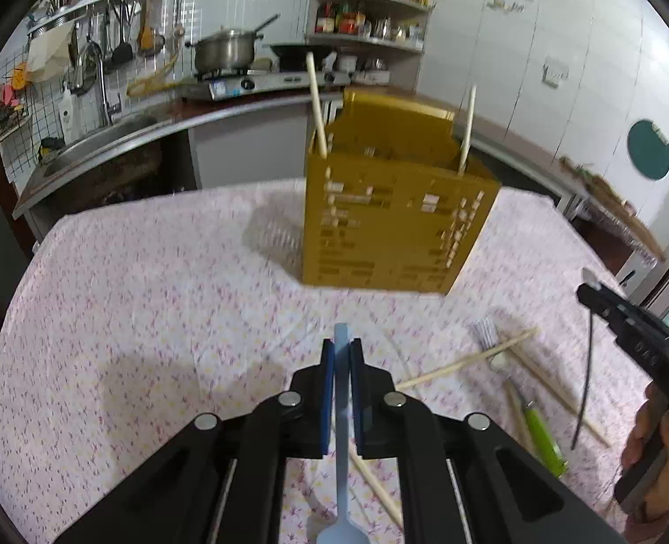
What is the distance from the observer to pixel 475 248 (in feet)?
1.082

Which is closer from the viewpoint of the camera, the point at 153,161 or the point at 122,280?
the point at 122,280

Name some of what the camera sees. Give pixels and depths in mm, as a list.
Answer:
- light blue spoon [342, 427]: 111 mm
- green handle [539, 432]: 158 mm
- yellow slotted utensil holder [397, 214]: 203 mm

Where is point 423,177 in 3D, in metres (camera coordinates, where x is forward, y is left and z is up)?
(0.180, -0.063, 0.068)

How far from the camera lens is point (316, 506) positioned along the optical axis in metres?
0.129

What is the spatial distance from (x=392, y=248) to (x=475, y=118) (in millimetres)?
1410

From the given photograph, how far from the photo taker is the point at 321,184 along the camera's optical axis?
18.6 centimetres

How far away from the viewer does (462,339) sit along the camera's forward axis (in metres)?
0.232

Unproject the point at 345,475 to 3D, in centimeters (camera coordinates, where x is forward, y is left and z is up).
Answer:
(10.2, -0.5, -9.5)

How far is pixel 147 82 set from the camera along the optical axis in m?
0.768

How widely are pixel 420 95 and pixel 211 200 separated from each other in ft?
5.273

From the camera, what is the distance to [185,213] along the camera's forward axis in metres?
0.321

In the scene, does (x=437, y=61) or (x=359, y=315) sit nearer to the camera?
(x=359, y=315)

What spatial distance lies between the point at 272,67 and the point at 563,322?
5.048 ft

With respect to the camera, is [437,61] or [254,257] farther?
[437,61]

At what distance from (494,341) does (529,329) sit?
0.060m

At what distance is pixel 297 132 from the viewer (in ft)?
3.578

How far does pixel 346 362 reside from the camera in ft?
0.390
